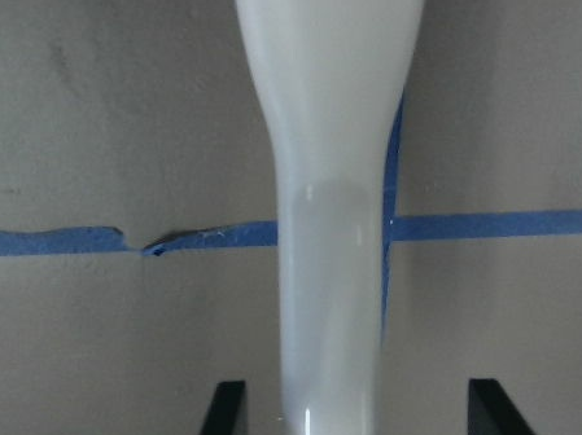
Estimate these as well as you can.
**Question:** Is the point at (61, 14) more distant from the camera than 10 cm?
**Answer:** Yep

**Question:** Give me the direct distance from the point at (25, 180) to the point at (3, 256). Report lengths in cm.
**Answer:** About 3.1 cm

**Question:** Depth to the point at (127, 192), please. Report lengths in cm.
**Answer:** About 18.8 cm

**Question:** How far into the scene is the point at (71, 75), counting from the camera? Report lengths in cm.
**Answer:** About 16.8 cm

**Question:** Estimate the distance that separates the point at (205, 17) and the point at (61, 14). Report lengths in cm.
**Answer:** About 3.8 cm

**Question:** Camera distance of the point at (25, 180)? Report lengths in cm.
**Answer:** About 18.5 cm

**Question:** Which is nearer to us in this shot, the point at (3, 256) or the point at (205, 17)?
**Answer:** The point at (205, 17)

